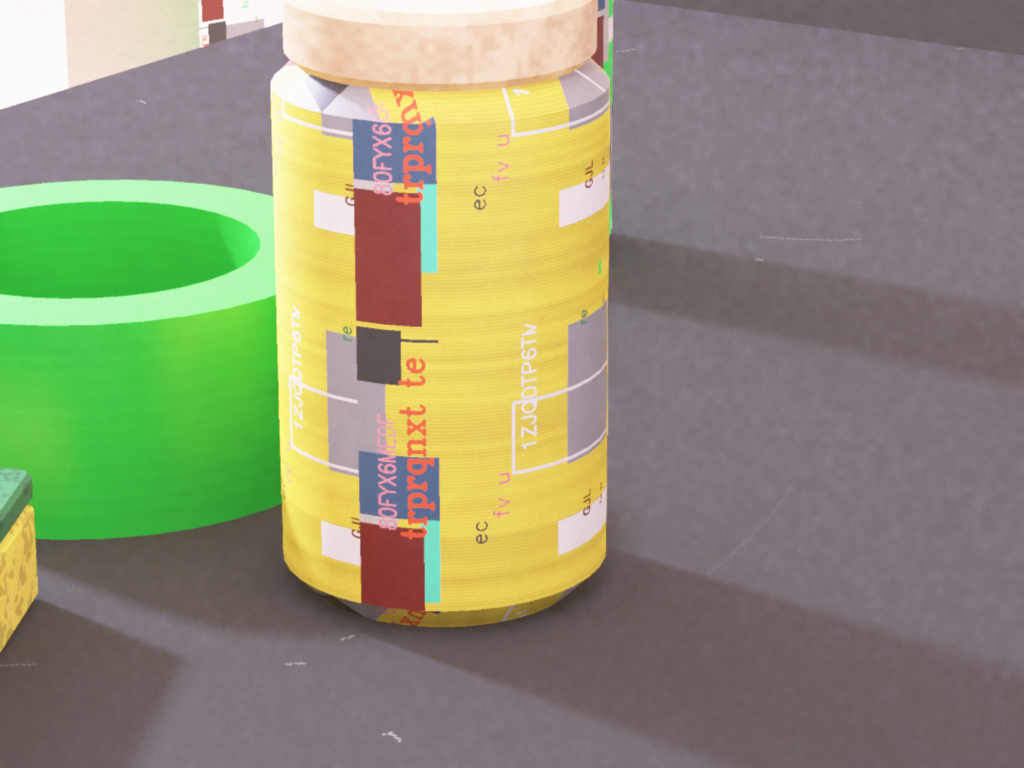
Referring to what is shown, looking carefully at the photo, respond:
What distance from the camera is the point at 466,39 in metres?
0.605

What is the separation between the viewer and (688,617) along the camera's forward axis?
2.139 ft

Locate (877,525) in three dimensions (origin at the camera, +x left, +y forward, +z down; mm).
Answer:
(-79, 699, 30)

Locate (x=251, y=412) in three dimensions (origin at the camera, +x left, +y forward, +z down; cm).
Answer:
(5.6, 69.9, 0.6)

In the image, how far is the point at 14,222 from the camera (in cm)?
76.0

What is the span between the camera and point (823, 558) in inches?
26.83

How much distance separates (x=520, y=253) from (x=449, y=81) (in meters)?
0.036

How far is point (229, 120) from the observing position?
3.370 ft

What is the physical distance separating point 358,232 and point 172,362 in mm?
82

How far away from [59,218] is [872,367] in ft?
0.660

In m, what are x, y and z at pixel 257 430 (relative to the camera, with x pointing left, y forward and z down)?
(0.055, 0.701, 0.010)

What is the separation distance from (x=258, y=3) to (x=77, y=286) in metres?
3.540

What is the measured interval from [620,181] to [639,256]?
7.6cm

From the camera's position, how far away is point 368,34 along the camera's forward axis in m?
0.607

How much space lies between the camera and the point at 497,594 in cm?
64.1

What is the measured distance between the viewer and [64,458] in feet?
2.251

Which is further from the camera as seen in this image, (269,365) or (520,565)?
(269,365)

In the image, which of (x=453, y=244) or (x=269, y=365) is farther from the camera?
(x=269, y=365)

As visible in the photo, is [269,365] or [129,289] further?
[129,289]

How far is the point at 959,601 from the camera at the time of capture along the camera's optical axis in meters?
0.660

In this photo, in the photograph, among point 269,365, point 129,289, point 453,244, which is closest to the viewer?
point 453,244

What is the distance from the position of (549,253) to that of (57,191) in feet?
0.623

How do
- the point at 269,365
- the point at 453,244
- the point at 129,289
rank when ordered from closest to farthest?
the point at 453,244 → the point at 269,365 → the point at 129,289
